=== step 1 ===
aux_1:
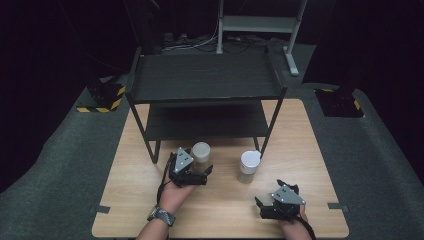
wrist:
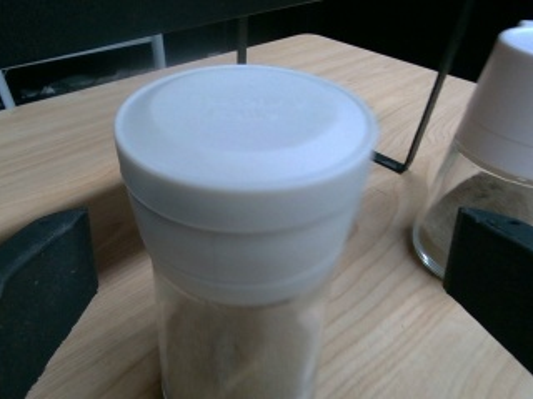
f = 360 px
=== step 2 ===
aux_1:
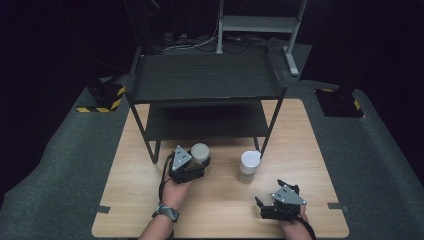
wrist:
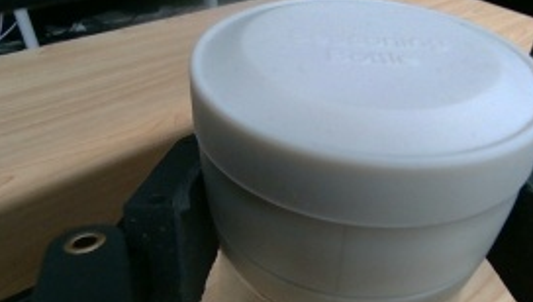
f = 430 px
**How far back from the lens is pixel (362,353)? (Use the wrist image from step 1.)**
about 179 mm

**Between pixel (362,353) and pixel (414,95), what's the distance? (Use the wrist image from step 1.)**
about 327 mm

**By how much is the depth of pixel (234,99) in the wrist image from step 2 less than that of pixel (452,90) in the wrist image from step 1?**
380 mm

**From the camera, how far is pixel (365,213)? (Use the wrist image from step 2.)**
about 56 mm

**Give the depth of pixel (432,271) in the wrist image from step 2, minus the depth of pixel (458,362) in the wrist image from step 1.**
-118 mm

